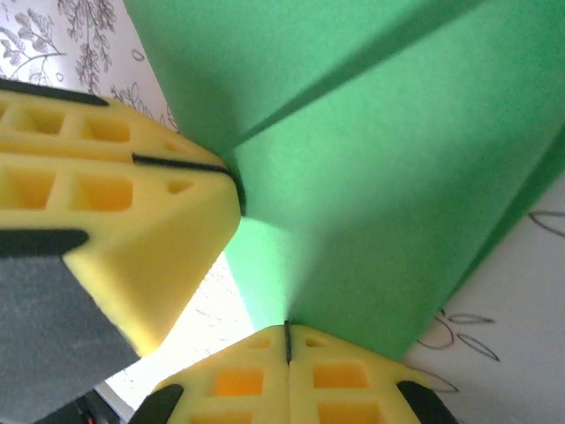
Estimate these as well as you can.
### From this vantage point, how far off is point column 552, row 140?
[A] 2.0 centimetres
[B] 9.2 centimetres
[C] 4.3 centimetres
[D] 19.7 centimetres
C

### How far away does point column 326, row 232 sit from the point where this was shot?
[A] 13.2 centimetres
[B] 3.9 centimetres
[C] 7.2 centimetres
C

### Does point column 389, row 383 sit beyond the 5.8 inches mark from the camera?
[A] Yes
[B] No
B

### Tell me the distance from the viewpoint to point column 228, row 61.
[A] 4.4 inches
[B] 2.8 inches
B

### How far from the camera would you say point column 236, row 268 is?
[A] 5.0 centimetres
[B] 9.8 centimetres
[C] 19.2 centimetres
B

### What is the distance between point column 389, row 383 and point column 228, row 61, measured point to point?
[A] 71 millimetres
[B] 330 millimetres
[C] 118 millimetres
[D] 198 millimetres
A

